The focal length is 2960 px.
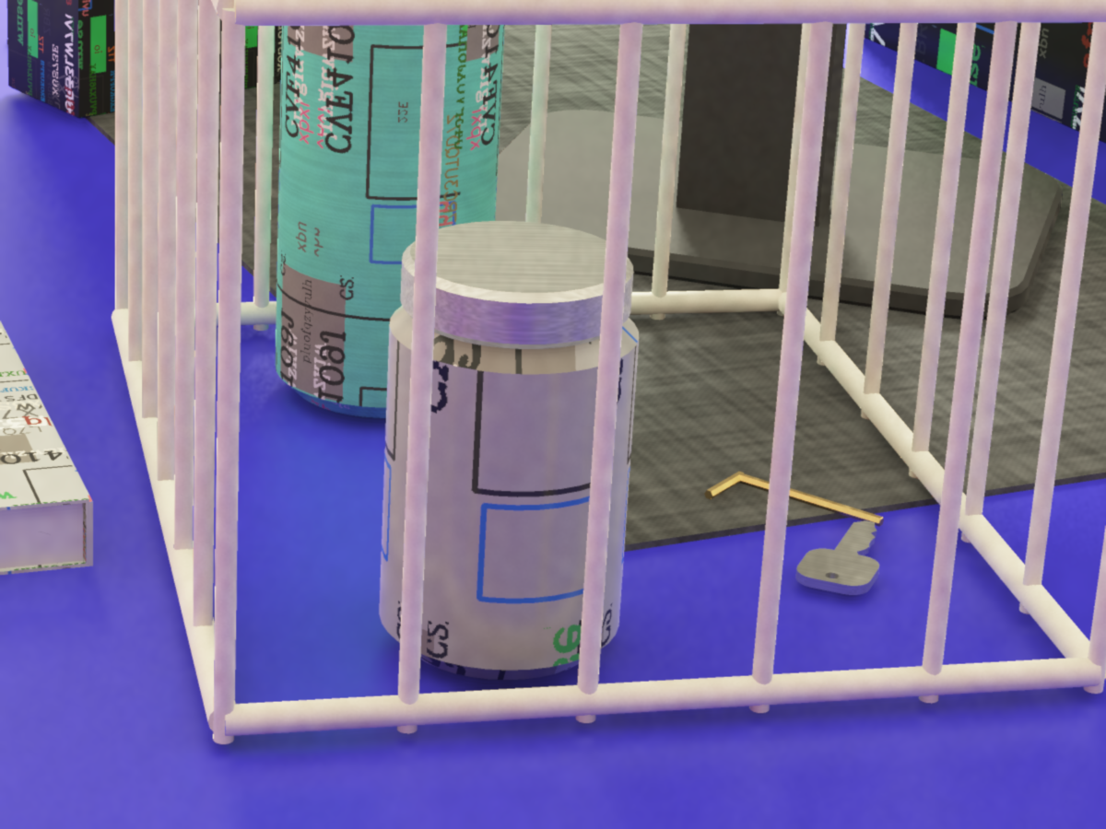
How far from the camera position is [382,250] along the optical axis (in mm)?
915

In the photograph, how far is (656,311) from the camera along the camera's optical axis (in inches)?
40.86

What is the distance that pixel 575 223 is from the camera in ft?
3.616

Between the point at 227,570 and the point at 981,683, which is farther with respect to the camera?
the point at 981,683

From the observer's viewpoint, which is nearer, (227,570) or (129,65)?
(227,570)

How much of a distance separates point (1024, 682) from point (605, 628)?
0.366ft

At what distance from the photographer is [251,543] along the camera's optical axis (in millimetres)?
855

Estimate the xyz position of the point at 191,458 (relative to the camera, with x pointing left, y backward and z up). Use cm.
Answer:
(9.9, -81.4, -1.2)

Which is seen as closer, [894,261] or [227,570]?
[227,570]

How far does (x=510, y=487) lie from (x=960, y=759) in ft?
0.442

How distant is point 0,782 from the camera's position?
721mm

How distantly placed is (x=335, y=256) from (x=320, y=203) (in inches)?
0.68

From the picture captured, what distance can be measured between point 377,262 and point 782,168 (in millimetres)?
243

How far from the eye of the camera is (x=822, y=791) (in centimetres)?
73.9

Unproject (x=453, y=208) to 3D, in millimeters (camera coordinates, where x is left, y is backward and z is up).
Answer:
(31, -918, 64)

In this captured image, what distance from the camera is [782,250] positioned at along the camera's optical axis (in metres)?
1.087

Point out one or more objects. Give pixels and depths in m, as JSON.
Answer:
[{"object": "jar", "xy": [507, 449], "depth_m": 0.749}, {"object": "key", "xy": [842, 564], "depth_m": 0.852}]

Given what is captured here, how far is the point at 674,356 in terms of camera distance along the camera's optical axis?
39.66 inches
